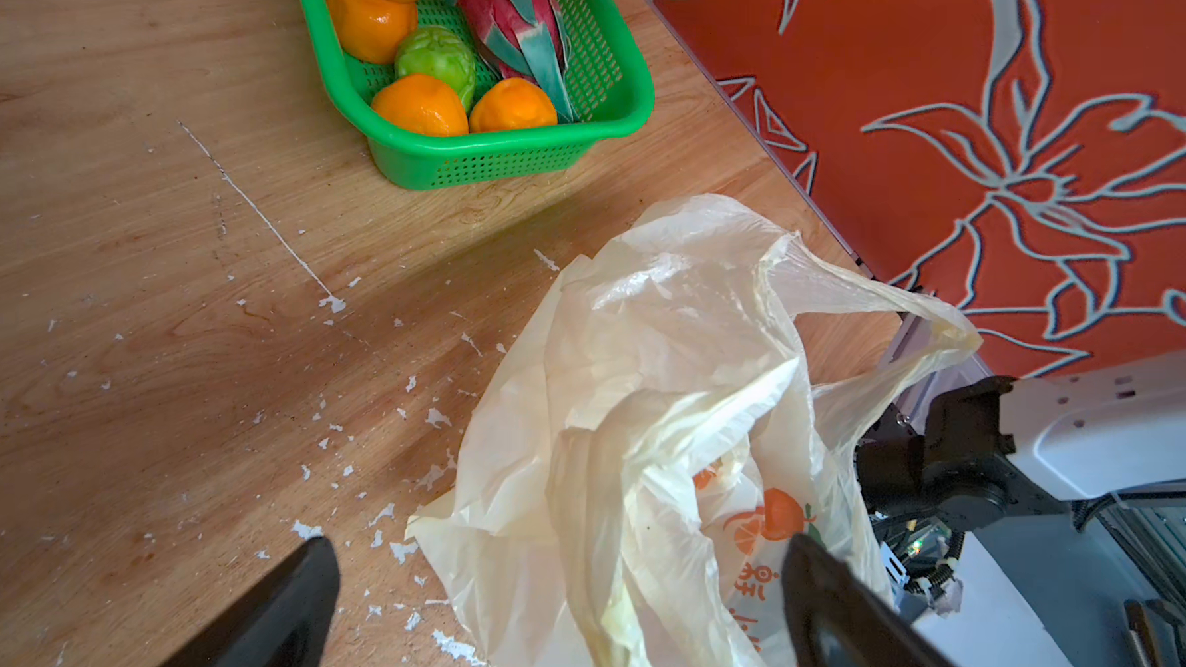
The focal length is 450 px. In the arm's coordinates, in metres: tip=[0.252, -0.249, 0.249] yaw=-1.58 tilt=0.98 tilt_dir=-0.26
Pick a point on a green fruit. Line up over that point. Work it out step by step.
Green fruit: at (434, 53)
Spot straight below the gripper: (426, 552)
Error right in the picture ≈ -0.044 m
Error up in the picture ≈ 0.325 m
Picture right, in the arm's axes = (cos(yaw), sin(yaw)) = (cos(-1.58), sin(-1.58)) = (-0.009, -1.000)
Picture up, in the arm's axes = (-sin(yaw), cos(yaw)) = (1.000, -0.009)
Move = error right * picture right + error up * picture up = -0.044 * (-0.009, -1.000) + 0.325 * (1.000, -0.009) = (0.325, 0.041) m
New position = tip + move = (0.252, -0.249) + (0.325, 0.041) = (0.577, -0.208) m
Length of the move = sqrt(0.325^2 + 0.041^2) = 0.328 m
Lined up to begin with (within 0.02 m)? 0.328 >= 0.02, so no
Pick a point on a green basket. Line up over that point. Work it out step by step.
Green basket: at (607, 78)
Spot straight below the gripper: (426, 552)
Error right in the picture ≈ 0.110 m
Error up in the picture ≈ 0.368 m
Picture right, in the arm's axes = (cos(yaw), sin(yaw)) = (cos(-1.58), sin(-1.58)) = (-0.009, -1.000)
Picture up, in the arm's axes = (-sin(yaw), cos(yaw)) = (1.000, -0.009)
Move = error right * picture right + error up * picture up = 0.110 * (-0.009, -1.000) + 0.368 * (1.000, -0.009) = (0.367, -0.113) m
New position = tip + move = (0.252, -0.249) + (0.367, -0.113) = (0.619, -0.362) m
Length of the move = sqrt(0.367^2 + (-0.113)^2) = 0.384 m
Lined up to begin with (within 0.02 m)? 0.384 >= 0.02, so no
